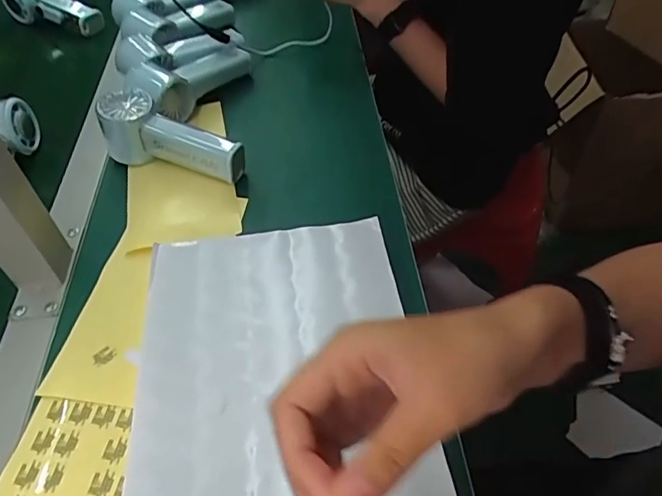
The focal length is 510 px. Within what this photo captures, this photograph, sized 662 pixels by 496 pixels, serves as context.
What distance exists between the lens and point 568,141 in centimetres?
124.2

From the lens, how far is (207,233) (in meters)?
0.476

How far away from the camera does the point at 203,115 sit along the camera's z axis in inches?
23.09

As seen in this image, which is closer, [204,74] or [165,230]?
[165,230]

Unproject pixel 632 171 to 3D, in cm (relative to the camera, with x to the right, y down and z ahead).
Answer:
(80.0, -20.3, 136.4)

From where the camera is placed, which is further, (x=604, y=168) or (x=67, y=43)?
(x=604, y=168)

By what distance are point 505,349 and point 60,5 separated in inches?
30.42

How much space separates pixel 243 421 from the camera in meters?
0.345

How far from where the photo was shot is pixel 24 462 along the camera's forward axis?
0.340 metres

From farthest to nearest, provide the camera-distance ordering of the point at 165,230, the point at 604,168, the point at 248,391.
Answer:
the point at 604,168 > the point at 165,230 > the point at 248,391

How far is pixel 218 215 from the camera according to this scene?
0.482 metres

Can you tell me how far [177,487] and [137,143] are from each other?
336 millimetres

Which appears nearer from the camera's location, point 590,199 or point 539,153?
point 539,153

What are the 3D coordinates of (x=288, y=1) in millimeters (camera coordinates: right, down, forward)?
(-56, -327, 682)

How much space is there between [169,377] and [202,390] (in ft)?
0.091

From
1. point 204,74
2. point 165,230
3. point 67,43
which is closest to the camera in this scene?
point 165,230

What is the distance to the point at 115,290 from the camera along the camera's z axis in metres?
0.431

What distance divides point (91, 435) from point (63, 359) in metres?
0.068

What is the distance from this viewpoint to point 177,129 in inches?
19.67

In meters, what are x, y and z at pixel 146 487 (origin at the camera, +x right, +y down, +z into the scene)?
(-0.112, 0.146, 0.313)

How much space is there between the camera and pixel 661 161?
138.5 cm

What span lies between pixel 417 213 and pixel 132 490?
1.945ft

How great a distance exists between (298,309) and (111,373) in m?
0.146
